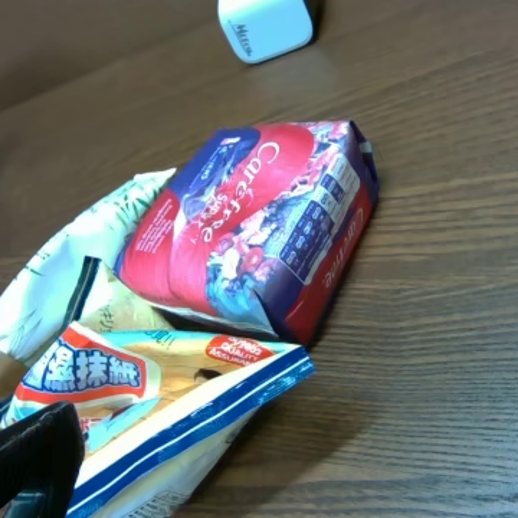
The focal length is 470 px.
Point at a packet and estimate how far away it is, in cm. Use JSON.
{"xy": [236, 253], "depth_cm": 23.3}
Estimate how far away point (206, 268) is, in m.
0.239
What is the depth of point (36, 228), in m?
0.499
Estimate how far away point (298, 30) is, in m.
0.452
